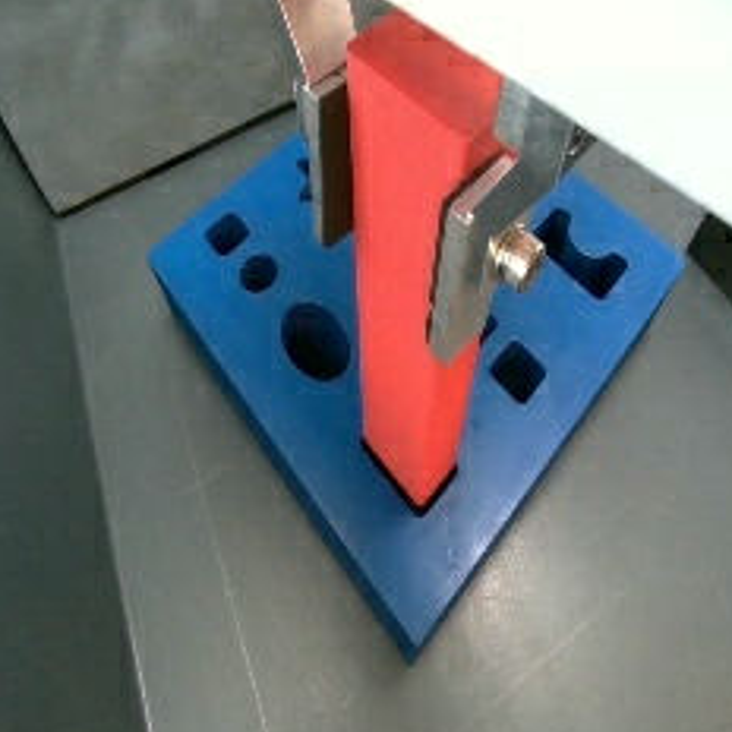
Depth to point 443,493, please.
Answer: roughly 23.4 cm
what's the gap in depth from point 436,115 to point 115,556
Answer: roughly 16.0 cm
Camera distance of point 544,52?
Answer: roughly 7.4 cm
Between point 648,118 and point 96,474, which is at greater depth?
Answer: point 96,474
Where along the depth axis is point 490,556, counting from the camera?
Answer: roughly 27.0 cm
Quick check: how far is point 115,556 from point 544,52?
Answer: roughly 28.7 cm
